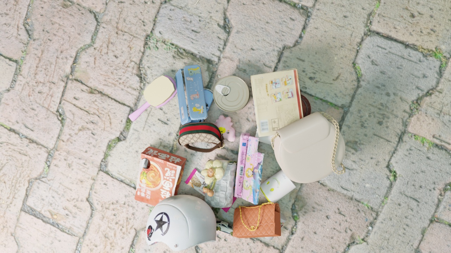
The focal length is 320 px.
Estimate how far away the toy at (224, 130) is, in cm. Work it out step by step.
Opposite edges: (219, 116), (235, 140)
Actual size ≈ 10.6 cm
Size in pixels = √((235 − 219)² + (140 − 116)²) = 29 px
Depth = focal length × actual size / size in pixels = 320 × 10.6 / 29 = 117.0 cm
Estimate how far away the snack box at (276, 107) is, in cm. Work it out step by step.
Opposite edges: (265, 73), (273, 134)
Actual size ≈ 20.7 cm
Size in pixels = √((273 − 265)² + (134 − 73)²) = 62 px
Depth = focal length × actual size / size in pixels = 320 × 20.7 / 62 = 106.8 cm
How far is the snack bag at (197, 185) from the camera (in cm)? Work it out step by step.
Opposite edges: (191, 172), (233, 203)
Actual size ≈ 19.8 cm
Size in pixels = √((233 − 191)² + (203 − 172)²) = 52 px
Depth = focal length × actual size / size in pixels = 320 × 19.8 / 52 = 121.8 cm
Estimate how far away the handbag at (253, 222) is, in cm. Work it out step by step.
Opposite edges: (233, 220), (280, 220)
Actual size ≈ 16.4 cm
Size in pixels = 280 − 233 = 47 px
Depth = focal length × actual size / size in pixels = 320 × 16.4 / 47 = 111.7 cm
